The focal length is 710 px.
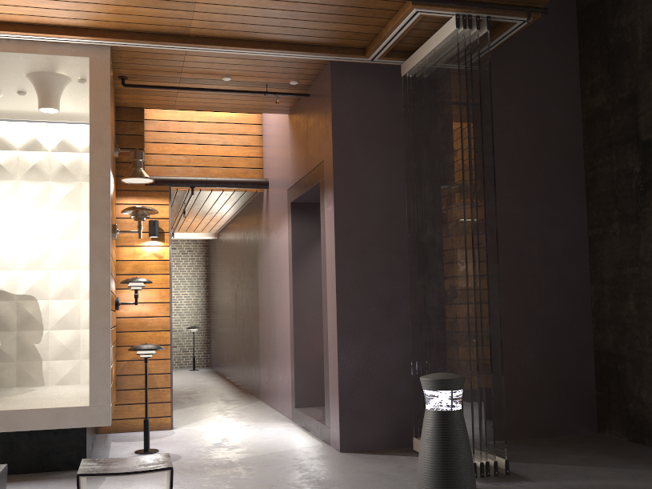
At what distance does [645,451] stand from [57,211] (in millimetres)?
5296

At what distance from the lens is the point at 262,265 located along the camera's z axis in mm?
8556

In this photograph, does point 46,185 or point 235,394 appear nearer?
point 46,185

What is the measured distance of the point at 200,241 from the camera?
14622 millimetres

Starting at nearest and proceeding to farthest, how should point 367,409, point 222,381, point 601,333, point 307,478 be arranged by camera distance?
point 307,478 → point 367,409 → point 601,333 → point 222,381

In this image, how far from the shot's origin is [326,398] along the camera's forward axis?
5.77 meters

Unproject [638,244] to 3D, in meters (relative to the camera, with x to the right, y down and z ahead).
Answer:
(2.41, 0.00, 5.54)

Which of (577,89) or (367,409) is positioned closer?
(367,409)

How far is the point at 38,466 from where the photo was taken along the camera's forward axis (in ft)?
15.9

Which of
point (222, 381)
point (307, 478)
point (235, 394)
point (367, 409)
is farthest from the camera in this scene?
point (222, 381)

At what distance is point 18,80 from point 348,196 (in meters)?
2.72

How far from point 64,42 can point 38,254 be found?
2.22 m

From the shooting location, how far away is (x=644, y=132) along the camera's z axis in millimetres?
5492

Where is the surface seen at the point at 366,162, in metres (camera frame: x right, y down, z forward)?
(0.32, -0.65, 5.67)

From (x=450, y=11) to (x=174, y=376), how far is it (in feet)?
30.4

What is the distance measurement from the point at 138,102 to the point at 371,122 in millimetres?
2315

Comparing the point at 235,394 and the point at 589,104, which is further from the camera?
the point at 235,394

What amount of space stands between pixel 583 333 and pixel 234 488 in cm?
333

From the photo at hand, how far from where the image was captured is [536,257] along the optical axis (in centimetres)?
599

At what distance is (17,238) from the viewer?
636 centimetres

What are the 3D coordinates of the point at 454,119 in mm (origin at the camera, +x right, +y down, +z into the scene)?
(840, -819, 4700)

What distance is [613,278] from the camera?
5.82m

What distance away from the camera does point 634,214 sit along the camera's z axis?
18.3 ft
